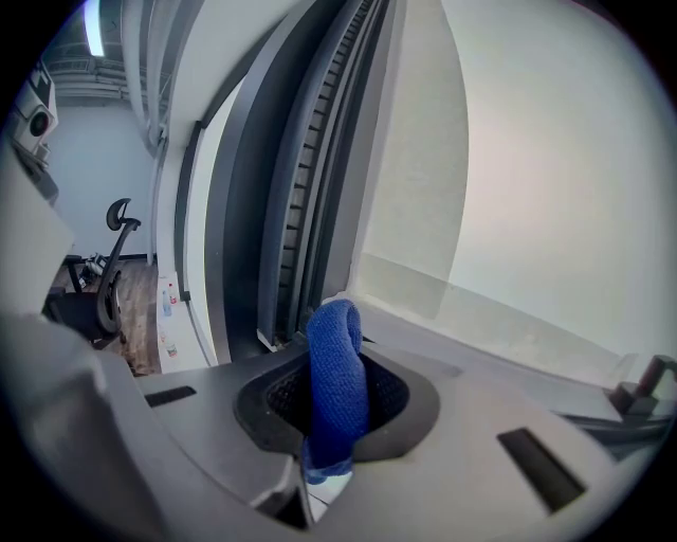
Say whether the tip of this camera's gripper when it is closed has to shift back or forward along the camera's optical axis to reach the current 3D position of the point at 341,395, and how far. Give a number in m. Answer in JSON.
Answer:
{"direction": "back", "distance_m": 0.052}

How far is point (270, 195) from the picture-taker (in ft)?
0.35

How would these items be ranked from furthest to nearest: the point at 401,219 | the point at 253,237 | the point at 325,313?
the point at 401,219, the point at 253,237, the point at 325,313

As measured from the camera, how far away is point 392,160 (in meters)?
0.13

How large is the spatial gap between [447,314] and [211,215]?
232 mm

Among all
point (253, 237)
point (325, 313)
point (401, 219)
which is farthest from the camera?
point (401, 219)

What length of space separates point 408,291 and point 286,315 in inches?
4.30

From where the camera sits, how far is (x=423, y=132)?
0.372 ft

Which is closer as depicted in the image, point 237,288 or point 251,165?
point 251,165

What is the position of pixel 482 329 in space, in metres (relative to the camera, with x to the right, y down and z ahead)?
(0.119, 0.054, 0.103)

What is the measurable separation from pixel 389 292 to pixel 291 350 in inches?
3.97

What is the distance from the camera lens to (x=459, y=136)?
97 millimetres

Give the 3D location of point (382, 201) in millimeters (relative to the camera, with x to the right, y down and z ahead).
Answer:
(39, -61, 144)

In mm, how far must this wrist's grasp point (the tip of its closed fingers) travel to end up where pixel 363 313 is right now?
42

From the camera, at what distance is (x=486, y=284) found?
0.10 m

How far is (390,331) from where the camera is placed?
120mm

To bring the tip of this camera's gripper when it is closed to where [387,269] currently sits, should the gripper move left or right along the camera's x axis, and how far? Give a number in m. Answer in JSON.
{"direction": "right", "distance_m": 0.051}

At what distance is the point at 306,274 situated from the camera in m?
0.12

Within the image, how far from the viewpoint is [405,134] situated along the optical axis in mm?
123

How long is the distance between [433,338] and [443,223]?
0.10m

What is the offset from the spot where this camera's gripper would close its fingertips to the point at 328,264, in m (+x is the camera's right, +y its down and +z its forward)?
(-0.003, -0.054, 0.019)

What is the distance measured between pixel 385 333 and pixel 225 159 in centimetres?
19.3

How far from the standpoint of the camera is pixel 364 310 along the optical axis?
0.14m

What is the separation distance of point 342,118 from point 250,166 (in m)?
0.08

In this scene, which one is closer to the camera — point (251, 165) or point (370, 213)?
point (251, 165)

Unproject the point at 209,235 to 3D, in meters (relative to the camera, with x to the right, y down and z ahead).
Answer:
(-0.123, -0.028, 0.124)

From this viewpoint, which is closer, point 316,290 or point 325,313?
point 325,313
